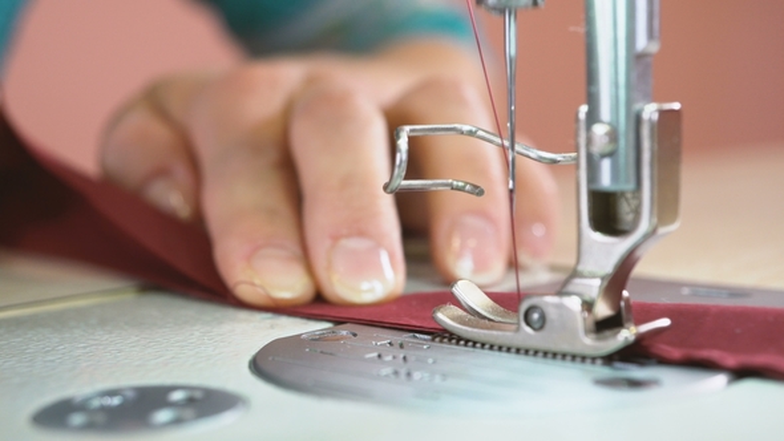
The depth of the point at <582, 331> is 19 cm.
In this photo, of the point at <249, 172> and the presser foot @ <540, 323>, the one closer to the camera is the presser foot @ <540, 323>.
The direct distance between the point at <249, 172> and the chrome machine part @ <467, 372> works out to 9 cm.
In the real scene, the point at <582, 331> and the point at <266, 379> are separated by 4 cm, point to point.
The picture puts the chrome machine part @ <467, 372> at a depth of 18 cm.
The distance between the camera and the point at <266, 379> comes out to 18 cm.
